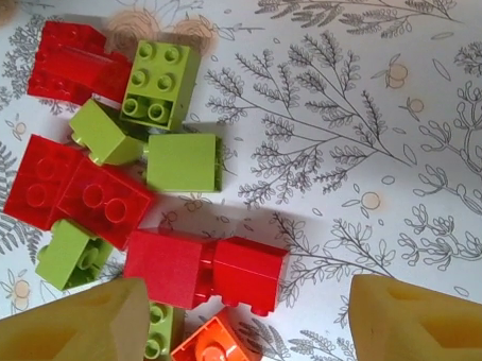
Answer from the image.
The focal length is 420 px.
(1) The orange lego at <213, 360> is where the lime green lego at <74, 257> has to end up. Which way does it move, left or right?
Solution: right
(2) To reach the orange lego at <213, 360> in this image, which way should the lime green lego at <74, 257> go vertically?
Solution: down
